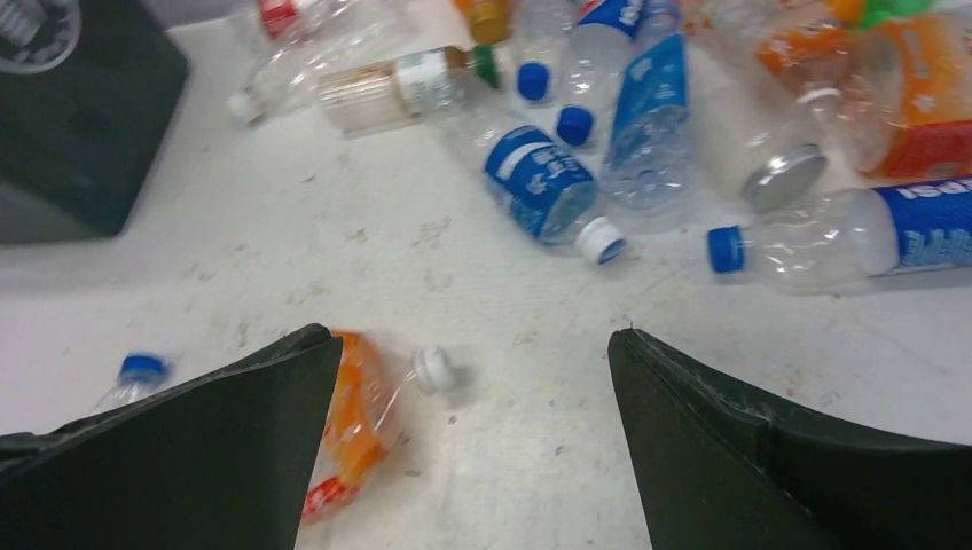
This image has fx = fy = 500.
Query: Is the target, the label at pixel [531, 166], left or right of where the fingers are?
Result: right
Query: how far is the white cap at pixel [598, 243] away from the gripper tips
Measure in inches. No need to be exact.
Result: 8
Query: Looking down the gripper's axis, how far ahead of the tips is the label at pixel [531, 166] in inches? No need to be exact.
Result: 8
